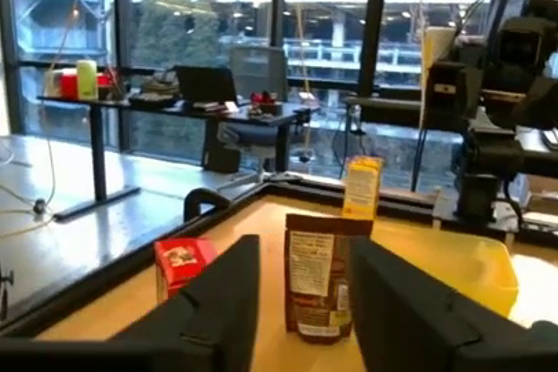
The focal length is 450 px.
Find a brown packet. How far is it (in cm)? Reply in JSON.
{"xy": [318, 236], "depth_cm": 40.6}
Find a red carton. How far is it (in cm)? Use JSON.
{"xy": [183, 255], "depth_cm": 31.6}
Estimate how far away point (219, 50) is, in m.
3.624
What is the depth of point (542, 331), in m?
0.364
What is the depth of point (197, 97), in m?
2.351
